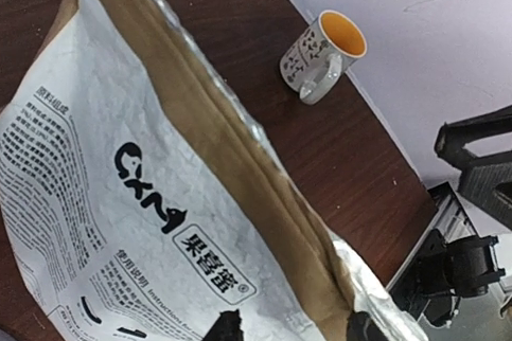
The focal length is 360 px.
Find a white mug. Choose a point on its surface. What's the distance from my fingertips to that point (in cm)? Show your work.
Where the fingertips would meet: pixel (296, 328), depth: about 9.3 cm
White mug: pixel (331, 45), depth: about 47.2 cm
Forward = object depth - fingertip depth = 47.2 - 9.3 = 37.9 cm
Right of the fingertips: about 5.2 cm
Down from the fingertips: about -18.6 cm
Straight-line distance = sqrt(forward^2 + right^2 + down^2) = sqrt(37.9^2 + 5.2^2 + (-18.6)^2) = 42.5 cm
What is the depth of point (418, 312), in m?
0.503
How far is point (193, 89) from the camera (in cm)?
12.2
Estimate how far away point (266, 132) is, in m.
0.503
